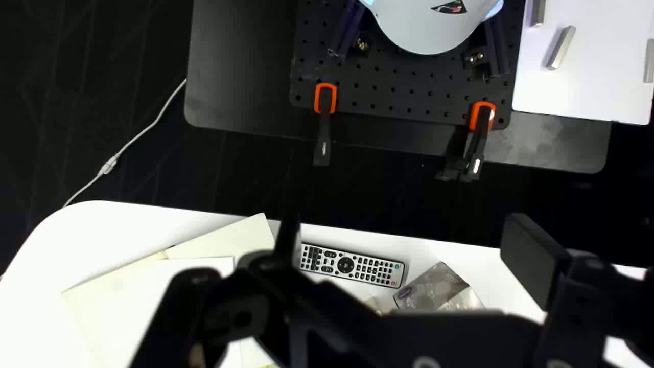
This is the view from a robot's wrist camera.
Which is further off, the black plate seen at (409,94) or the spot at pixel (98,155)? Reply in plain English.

The spot at pixel (98,155) is deeper.

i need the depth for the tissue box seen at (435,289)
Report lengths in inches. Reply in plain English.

I'd say 24.7 in.

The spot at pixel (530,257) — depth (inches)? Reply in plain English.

It's about 5.4 in away.

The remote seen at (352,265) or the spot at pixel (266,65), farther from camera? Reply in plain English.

The remote seen at (352,265), it's more distant.

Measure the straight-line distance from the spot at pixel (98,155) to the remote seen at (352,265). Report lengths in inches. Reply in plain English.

47.6 in or so.

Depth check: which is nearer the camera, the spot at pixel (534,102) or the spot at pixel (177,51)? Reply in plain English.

The closer one is the spot at pixel (534,102).

